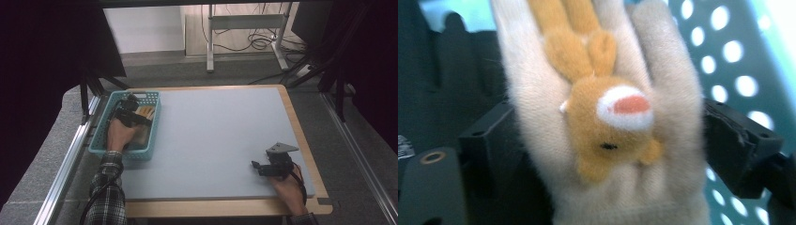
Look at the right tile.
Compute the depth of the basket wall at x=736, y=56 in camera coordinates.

about 0.081 meters

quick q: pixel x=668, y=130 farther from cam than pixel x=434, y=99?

no

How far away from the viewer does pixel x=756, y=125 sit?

about 0.067 meters

